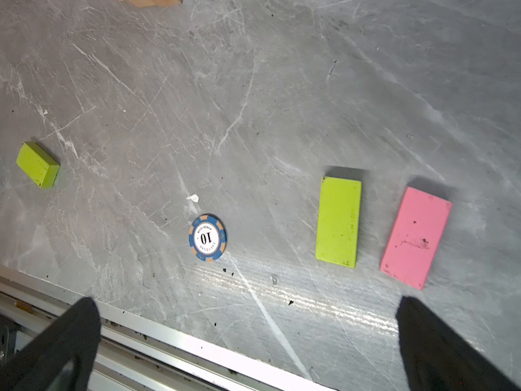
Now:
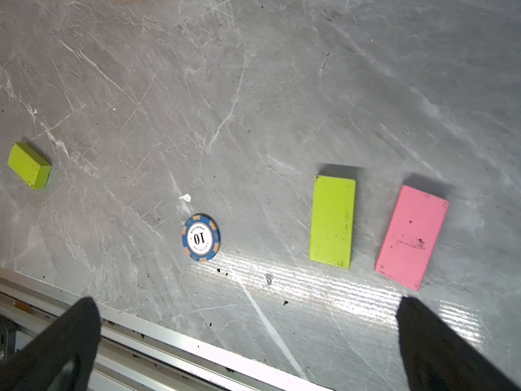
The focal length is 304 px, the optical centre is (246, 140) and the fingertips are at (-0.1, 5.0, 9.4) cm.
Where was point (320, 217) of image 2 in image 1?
[326, 217]
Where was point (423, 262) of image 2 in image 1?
[427, 262]
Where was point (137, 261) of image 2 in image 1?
[143, 261]
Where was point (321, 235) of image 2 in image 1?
[327, 235]
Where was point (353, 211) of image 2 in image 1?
[359, 212]
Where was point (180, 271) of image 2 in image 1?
[186, 271]
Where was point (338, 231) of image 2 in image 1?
[344, 231]
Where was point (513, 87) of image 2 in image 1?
[512, 94]
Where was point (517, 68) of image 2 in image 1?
[516, 76]
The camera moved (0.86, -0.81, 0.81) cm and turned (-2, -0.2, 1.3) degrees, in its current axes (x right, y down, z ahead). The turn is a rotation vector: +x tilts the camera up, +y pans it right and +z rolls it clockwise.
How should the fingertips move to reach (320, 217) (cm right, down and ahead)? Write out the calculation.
In image 1: (326, 217)
Lens distortion: small
Without the rotation = (326, 217) rotated by (2, 0.2, -1.3) degrees = (328, 204)
Shift in y = 204 − 217 = -13 px
Pixels from centre = 204 − 140 = 64 px
Depth = (focal length × move down − pixels from centre × move ahead) / shift = (304 × (-0.81) − 64 × 0.81) / (-13) = (-246.24 − 51.84) / (-13) = -298.08 / (-13) = 22.9 cm
Right of the camera ≈ 5.5 cm
Down from the camera ≈ 5.4 cm
Offset = (right, down, depth) − fingertips = (5.5, 5.4, 22.9) − (-0.1, 5.0, 9.4) = (5.6, 0.4, 13.5) cm
Between the fingers? no
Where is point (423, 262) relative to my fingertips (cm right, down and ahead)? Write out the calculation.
In image 1: (427, 262)
Lens distortion: small
Without the rotation = (427, 262) rotated by (2, 0.2, -1.3) degrees = (429, 246)
Shift in y = 246 − 262 = -16 px
Pixels from centre = 246 − 140 = 106 px
Depth = (focal length × move down − pixels from centre × move ahead) / shift = (304 × (-0.81) − 106 × 0.81) / (-16) = (-246.24 − 85.86) / (-16) = -332.1 / (-16) = 20.8 cm
Right of the camera ≈ 12.1 cm
Down from the camera ≈ 7.9 cm
Offset = (right, down, depth) − fingertips = (12.1, 7.9, 20.8) − (-0.1, 5.0, 9.4) = (12.2, 2.9, 11.4) cm
Between the fingers? no
